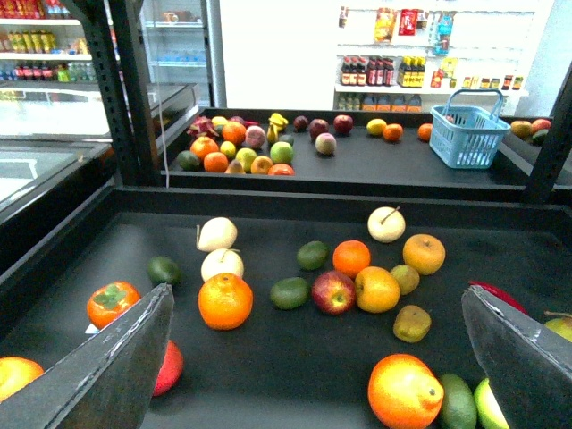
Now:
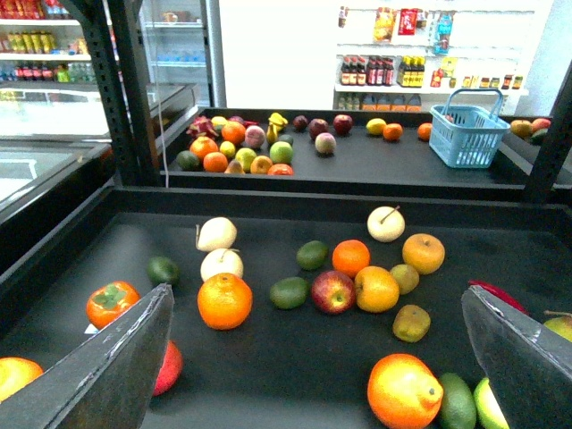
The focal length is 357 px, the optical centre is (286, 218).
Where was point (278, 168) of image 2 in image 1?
[278, 168]
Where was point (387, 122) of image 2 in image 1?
[387, 123]
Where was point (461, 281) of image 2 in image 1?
[461, 282]
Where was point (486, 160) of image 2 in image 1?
[486, 161]
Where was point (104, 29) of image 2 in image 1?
[104, 29]
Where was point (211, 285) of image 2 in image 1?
[212, 285]
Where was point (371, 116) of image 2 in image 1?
[371, 116]
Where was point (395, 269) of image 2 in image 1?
[395, 270]
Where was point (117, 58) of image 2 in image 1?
[118, 58]
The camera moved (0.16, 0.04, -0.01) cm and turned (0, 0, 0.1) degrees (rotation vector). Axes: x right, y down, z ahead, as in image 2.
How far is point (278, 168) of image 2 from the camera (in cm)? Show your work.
Match in image 1: (278, 168)
Lens distortion: small
With the camera's turn undone = (278, 168) rotated by (0, 0, -0.1) degrees = (278, 168)
Parallax in x = 278 − 278 = 0 px, too small to triangulate
Depth ≈ 121.6 cm
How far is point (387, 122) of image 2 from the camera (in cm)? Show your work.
Match in image 1: (387, 123)
Lens distortion: small
With the camera's turn undone = (387, 123) rotated by (0, 0, -0.1) degrees = (387, 123)
Parallax in y = 123 − 122 = 1 px, too small to triangulate
Depth ≈ 194.2 cm
